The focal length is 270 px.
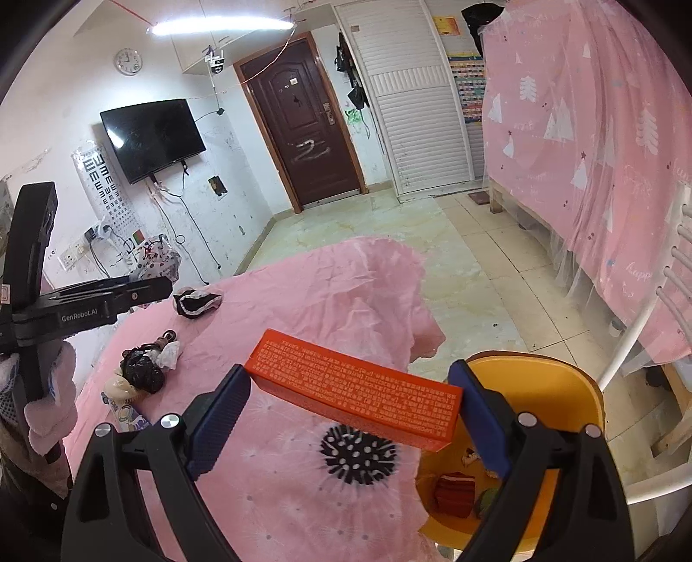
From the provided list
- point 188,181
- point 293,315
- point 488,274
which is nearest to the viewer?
point 293,315

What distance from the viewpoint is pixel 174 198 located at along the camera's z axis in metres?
1.483

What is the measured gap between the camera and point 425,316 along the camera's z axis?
418mm

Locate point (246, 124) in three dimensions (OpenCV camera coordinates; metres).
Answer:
(-1.119, -1.891, 2.360)

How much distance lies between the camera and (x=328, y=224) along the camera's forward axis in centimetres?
248.8

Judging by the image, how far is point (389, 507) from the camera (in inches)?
4.57

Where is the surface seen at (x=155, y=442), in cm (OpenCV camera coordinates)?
(-5.7, 4.4, 5.4)

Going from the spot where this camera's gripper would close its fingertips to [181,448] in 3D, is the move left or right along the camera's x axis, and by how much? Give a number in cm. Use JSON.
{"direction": "left", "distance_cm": 5.2}

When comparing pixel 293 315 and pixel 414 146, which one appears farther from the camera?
pixel 414 146

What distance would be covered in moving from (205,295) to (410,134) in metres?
2.259

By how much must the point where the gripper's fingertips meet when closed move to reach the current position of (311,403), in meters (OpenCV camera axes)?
(-0.016, 0.008, -0.028)

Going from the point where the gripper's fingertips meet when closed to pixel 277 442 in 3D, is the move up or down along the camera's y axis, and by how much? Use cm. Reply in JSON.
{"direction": "down", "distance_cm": 6.9}

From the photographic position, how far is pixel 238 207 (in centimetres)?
233.9

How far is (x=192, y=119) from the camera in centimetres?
156.8

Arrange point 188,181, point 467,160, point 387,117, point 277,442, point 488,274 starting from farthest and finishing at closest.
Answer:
point 467,160, point 387,117, point 188,181, point 488,274, point 277,442

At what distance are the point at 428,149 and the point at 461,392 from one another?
2453mm

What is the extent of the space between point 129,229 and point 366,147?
240.1 cm

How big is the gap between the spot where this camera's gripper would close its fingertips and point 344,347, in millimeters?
90

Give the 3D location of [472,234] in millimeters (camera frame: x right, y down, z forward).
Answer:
(856, -415, 1649)

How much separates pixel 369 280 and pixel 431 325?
20.2 cm

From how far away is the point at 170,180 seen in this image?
1.435 m

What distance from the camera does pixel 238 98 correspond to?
2146 mm

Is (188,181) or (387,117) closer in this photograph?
(188,181)

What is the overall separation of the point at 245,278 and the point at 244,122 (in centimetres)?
289.9

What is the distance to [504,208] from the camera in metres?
1.617

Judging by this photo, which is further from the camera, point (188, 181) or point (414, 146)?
point (414, 146)

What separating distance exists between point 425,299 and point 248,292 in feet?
3.683
